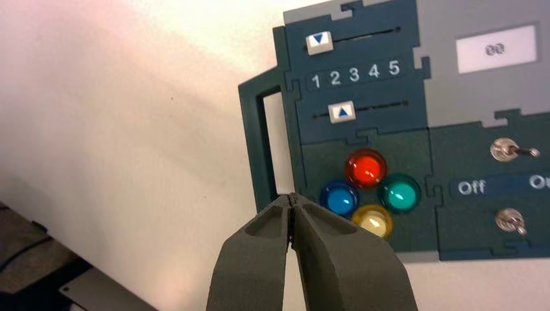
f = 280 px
<question>For my lab report, what is the width of the red button located at (366, 168) (centimeters)?</question>
<answer>3.2 cm</answer>
<question>how far away is the bottom slider located at (342, 111) from the red button located at (366, 168)
Report lengths in centimeters.</question>
<answer>4.8 cm</answer>
<question>What's the depth of the red button located at (366, 168) in this frame (centimeters)?</question>
<answer>21.5 cm</answer>
<question>Can you tell how far the bottom slider located at (342, 111) is from the camera (centimeters)?</question>
<answer>20.8 cm</answer>
